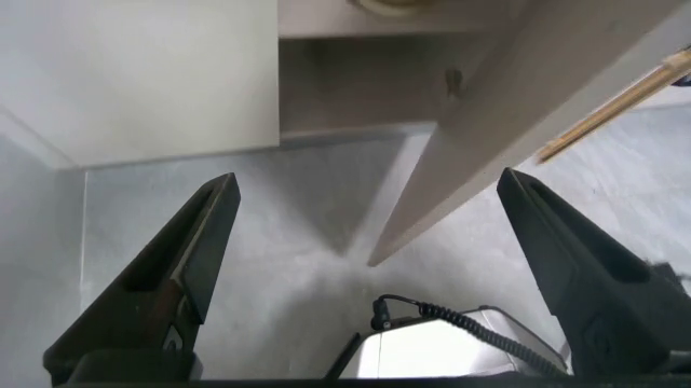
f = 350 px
In camera coordinates, the surface at (x=489, y=337) has a depth of 0.54 m.
The surface at (x=665, y=127) appears at a camera distance of 1.10 m.
The distance from the camera to the surface at (x=634, y=239) is 0.91 m.
Depth comparison of the surface at (x=478, y=241) and the surface at (x=220, y=69): the farther is the surface at (x=478, y=241).
